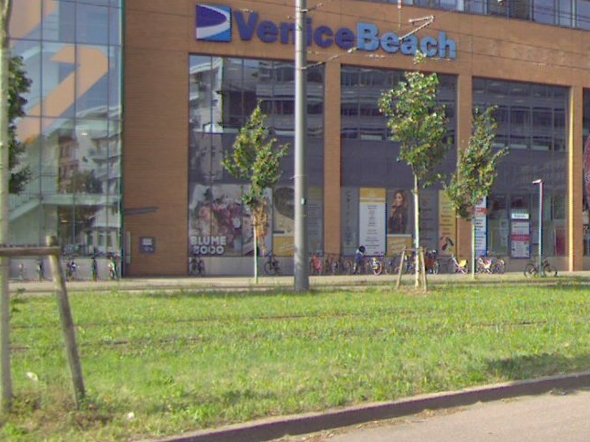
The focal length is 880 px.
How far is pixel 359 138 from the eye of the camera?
151ft

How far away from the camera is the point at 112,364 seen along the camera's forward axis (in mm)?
9217

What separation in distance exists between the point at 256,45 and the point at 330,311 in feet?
98.0

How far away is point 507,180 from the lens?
48720 millimetres

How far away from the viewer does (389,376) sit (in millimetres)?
7509

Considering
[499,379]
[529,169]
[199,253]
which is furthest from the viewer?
[529,169]

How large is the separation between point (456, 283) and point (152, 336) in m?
12.7

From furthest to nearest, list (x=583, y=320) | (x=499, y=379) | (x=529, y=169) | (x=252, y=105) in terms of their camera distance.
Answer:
1. (x=529, y=169)
2. (x=252, y=105)
3. (x=583, y=320)
4. (x=499, y=379)

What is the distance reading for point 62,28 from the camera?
42.8m

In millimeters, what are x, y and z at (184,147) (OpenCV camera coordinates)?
(-5245, -3462, 43985)

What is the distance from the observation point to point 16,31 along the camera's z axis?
40.7 metres

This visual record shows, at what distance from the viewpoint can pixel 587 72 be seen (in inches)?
1994

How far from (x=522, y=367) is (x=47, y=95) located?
34218 millimetres

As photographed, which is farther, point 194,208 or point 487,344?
point 194,208

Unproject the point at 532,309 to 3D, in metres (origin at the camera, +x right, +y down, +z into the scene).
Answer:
(4.71, 1.68, 17.02)

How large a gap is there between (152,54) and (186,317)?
30.1 metres

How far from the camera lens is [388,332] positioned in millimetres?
12107

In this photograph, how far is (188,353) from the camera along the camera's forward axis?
400 inches

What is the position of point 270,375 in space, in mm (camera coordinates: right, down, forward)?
(-204, 1358, 8126)

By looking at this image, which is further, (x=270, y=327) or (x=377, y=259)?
(x=377, y=259)

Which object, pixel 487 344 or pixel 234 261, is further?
pixel 234 261

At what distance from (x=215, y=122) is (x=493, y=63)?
15.8m

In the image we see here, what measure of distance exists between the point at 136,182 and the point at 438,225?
15.9m
